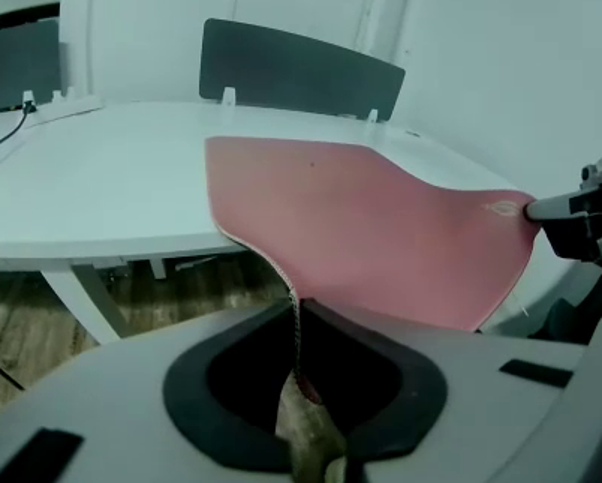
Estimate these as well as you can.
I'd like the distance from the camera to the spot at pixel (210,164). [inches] From where the picture was taken, the spot at pixel (210,164) is about 11.9in away.
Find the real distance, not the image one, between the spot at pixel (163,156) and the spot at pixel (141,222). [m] The distance separating the spot at pixel (163,156) and the spot at pixel (141,222) is roughly 0.161m.
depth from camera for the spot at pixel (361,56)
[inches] The camera is separated from the spot at pixel (361,56) by 25.5in.
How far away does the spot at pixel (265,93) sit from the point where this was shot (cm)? The camera sees the spot at pixel (265,93) at a depth of 63.5cm.
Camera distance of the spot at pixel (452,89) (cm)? The camera sees the spot at pixel (452,89) at a depth of 74.3cm.
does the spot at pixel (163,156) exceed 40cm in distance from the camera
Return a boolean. False
